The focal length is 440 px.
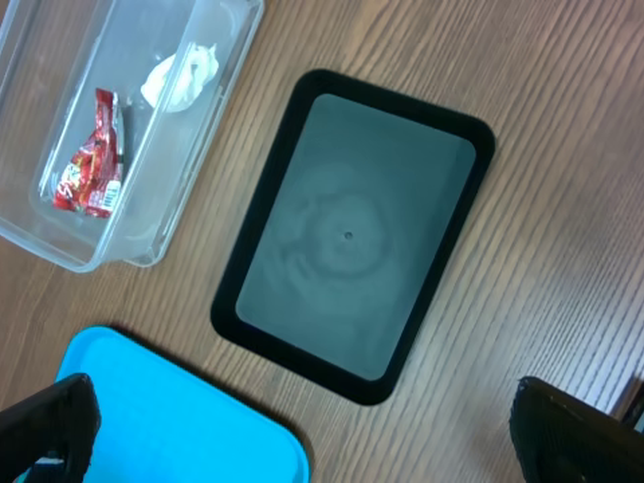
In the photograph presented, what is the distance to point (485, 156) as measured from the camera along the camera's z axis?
1.321 feet

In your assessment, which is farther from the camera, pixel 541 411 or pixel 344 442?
pixel 344 442

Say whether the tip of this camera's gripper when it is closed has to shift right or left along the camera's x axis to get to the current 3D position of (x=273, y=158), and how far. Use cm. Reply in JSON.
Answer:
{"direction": "left", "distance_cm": 4.6}

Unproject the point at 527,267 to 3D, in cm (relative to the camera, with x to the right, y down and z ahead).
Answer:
(18.7, 2.4, 40.3)

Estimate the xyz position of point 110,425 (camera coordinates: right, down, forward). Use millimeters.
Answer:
(-242, 211, 485)

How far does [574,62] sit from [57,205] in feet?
1.70

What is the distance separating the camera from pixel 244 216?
17.70 inches

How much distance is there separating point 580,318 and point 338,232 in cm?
23.0

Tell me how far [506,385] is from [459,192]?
0.18 metres

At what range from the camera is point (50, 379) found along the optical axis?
503 mm

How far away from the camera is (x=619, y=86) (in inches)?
15.23

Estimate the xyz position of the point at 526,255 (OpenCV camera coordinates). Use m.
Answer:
(0.185, 0.013, 0.403)

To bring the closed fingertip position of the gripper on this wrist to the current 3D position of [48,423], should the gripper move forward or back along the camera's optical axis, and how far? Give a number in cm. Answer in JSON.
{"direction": "back", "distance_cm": 1.9}

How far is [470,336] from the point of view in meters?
0.41

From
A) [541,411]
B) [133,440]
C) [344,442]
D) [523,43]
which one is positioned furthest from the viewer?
[133,440]

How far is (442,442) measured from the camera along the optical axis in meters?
0.42

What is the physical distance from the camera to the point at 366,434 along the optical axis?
43.3cm

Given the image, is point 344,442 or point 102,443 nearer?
point 344,442

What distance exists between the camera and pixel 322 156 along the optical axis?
1.425ft

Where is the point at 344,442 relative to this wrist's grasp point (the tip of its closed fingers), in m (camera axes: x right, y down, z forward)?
(0.026, 0.167, 0.343)

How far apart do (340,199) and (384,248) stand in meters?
0.07

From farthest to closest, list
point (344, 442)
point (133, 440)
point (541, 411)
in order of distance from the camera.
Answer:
point (133, 440)
point (344, 442)
point (541, 411)

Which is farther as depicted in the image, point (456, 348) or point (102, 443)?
point (102, 443)

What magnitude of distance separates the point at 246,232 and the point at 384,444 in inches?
9.91

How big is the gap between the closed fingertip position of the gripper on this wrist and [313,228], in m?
0.35

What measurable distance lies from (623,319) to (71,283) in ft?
1.86

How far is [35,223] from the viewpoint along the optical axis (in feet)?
1.59
